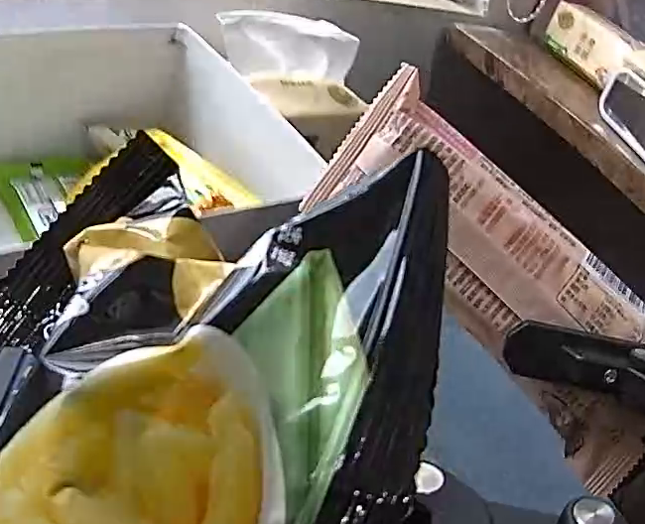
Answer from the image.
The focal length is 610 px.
What is the depth value of the spot at pixel (356, 414)?
A. 14.2 cm B. 4.1 cm C. 7.6 cm D. 2.2 cm
C
What is the depth value of the spot at pixel (67, 89)?
A. 159.0 cm B. 79.8 cm C. 40.0 cm D. 317.0 cm
C
What is the depth value of the spot at pixel (179, 508)?
A. 5.1 cm B. 7.3 cm
B
